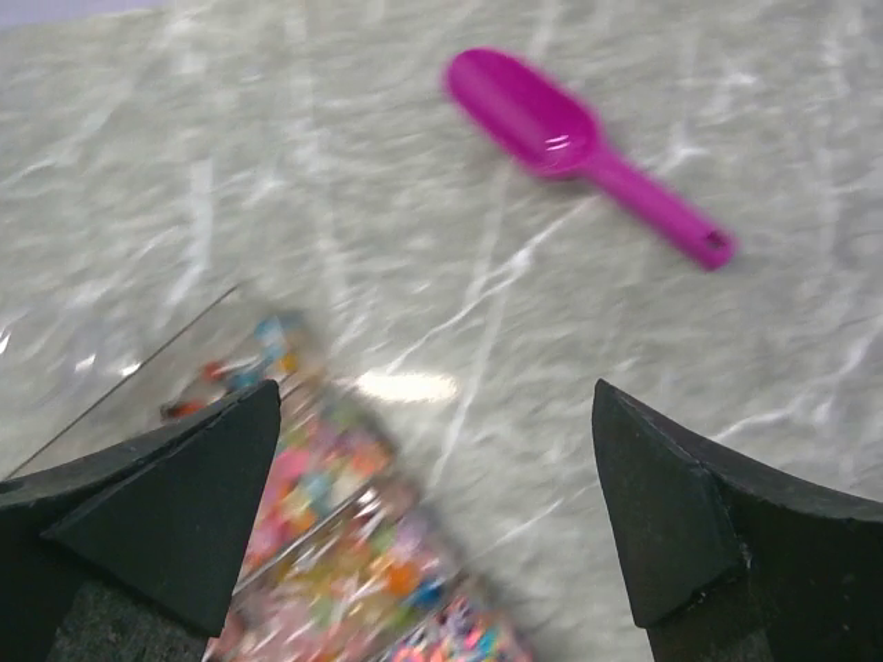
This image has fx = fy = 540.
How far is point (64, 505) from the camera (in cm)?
6.9
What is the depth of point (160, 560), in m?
0.091
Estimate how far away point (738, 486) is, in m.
0.079
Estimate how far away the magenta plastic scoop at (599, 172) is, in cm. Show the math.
True span ≈ 22.9 cm
Edges: (455, 57), (718, 267)
Span in pixels = sqrt((718 - 455)^2 + (267 - 57)^2) = 337 px
Depth = focal length * true span / span in pixels = 540 * 22.9 / 337 = 36.7 cm
